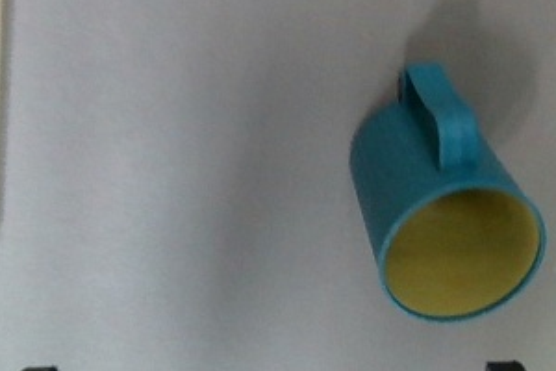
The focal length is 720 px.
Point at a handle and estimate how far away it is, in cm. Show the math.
Pixel: (443, 117)
Opposite edges: (421, 127), (463, 102)
Span in pixels = √((463 − 421)² + (127 − 102)²) = 49 px
Physical span ≈ 2.3 cm
Distance = focal length × physical span ÷ span in pixels = 720 × 2.3 ÷ 49 = 33.8 cm
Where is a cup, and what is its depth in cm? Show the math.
Pixel: (464, 269)
Opposite edges: (372, 116), (498, 306)
Span in pixels = √((498 − 372)² + (306 − 116)²) = 228 px
Physical span ≈ 11.5 cm
Distance = focal length × physical span ÷ span in pixels = 720 × 11.5 ÷ 228 = 36.3 cm
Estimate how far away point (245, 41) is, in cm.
36.8
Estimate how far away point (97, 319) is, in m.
0.43
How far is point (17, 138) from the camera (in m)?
0.37
